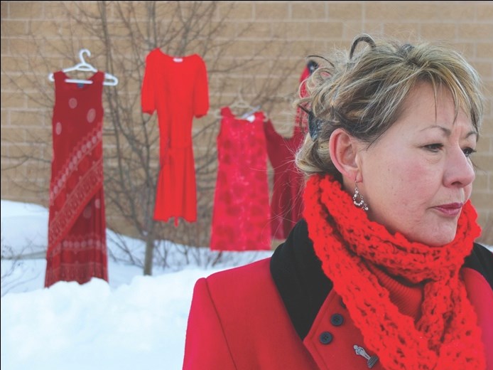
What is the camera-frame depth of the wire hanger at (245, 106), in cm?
666.0
